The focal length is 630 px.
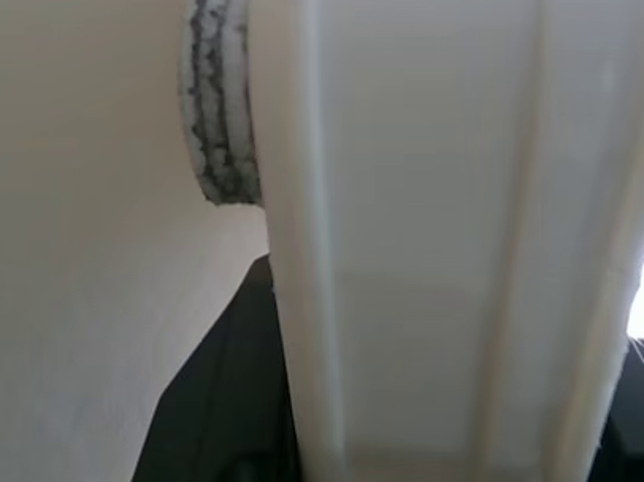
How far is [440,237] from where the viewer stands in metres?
0.05

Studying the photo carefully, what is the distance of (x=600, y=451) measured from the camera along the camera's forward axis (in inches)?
2.29

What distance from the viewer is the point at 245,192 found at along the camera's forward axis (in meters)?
0.06

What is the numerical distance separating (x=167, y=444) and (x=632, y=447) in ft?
0.14

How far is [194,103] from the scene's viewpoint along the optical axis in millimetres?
61

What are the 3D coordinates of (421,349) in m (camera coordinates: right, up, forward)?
(0.009, -0.010, 0.055)

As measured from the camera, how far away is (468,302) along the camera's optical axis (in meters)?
0.05

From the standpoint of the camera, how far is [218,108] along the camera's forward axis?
6.1 cm

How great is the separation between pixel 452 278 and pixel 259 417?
0.87 inches

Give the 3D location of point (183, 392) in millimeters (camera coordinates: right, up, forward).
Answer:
(-13, -15, 62)

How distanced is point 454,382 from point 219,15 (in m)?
0.04

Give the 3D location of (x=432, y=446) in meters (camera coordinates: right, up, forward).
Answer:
(0.010, -0.019, 0.058)

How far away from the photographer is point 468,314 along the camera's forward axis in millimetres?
55

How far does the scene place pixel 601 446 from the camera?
58mm

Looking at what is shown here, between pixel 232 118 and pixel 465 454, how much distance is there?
39 mm

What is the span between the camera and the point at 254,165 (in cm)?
6.0
